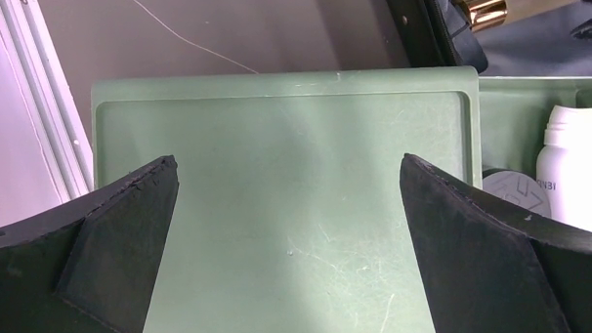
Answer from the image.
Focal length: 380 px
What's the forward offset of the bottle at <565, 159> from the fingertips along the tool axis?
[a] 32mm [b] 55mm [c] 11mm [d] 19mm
b
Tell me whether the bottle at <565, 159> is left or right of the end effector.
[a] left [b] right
b
